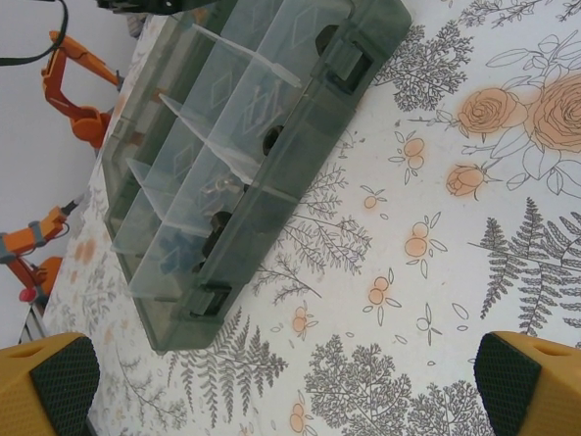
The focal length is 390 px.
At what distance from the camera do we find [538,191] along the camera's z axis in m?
0.183

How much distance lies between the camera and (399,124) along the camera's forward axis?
244mm

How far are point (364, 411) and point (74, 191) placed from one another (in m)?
0.661

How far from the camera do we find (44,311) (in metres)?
0.660

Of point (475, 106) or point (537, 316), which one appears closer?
point (537, 316)

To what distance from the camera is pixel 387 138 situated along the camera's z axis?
248mm

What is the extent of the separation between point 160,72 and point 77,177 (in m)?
0.290

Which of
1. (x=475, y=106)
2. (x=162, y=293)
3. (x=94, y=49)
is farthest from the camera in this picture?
(x=94, y=49)

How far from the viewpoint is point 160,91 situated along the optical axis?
19.99 inches

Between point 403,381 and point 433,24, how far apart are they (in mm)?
216

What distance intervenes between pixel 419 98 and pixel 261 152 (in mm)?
131

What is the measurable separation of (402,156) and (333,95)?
2.28 inches

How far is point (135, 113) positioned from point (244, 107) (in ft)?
1.043

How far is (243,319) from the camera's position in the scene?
29.9 cm

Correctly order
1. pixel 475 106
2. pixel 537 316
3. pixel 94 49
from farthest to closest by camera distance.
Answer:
pixel 94 49 → pixel 475 106 → pixel 537 316

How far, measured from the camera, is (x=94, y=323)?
1.584ft

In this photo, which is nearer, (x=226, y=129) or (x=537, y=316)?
(x=537, y=316)

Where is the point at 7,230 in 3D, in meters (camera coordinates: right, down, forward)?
(-0.472, 0.021, 0.631)

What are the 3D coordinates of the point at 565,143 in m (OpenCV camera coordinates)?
(0.128, -0.035, 0.179)

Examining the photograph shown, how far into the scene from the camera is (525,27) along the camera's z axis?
0.670ft

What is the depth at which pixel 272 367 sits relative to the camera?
10.53 inches

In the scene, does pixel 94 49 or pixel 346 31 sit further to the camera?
pixel 94 49

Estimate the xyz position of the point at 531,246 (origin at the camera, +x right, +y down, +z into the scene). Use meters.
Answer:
(0.112, 0.013, 0.179)
